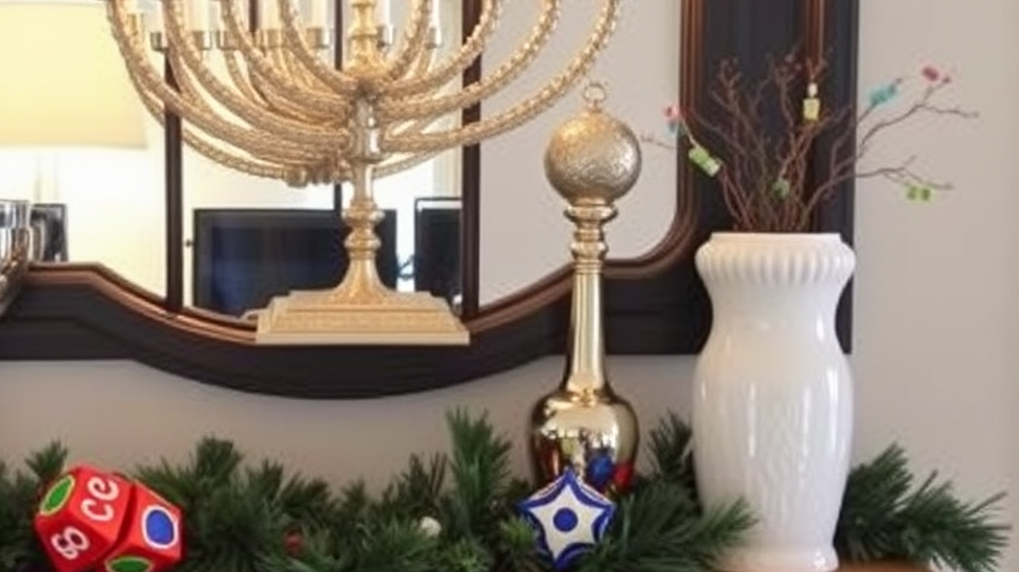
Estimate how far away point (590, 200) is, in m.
0.854
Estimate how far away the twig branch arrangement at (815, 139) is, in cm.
91.9
